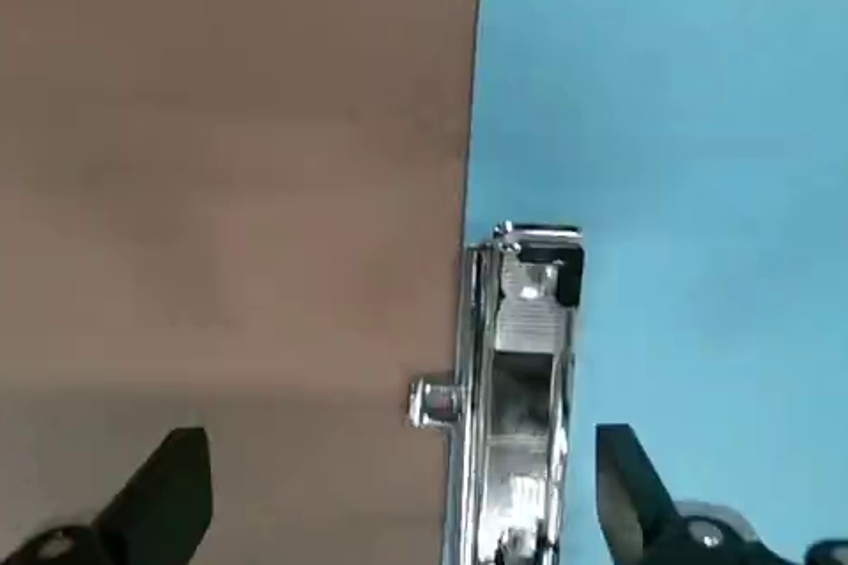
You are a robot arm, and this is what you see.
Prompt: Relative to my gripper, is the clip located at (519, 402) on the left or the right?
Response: right

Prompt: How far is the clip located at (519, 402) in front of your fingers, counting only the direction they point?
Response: about 1.5 cm

